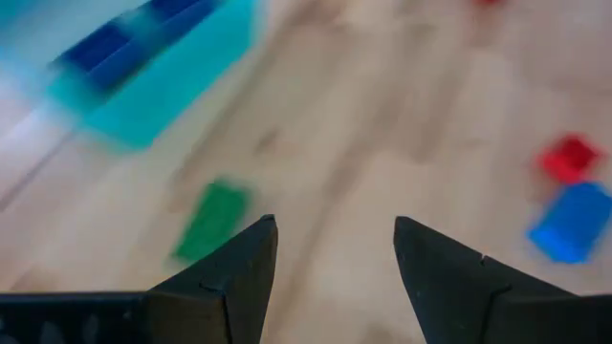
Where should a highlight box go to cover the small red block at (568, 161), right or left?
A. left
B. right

B.

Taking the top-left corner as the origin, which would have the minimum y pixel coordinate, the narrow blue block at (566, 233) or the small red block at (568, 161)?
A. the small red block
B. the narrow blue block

A.

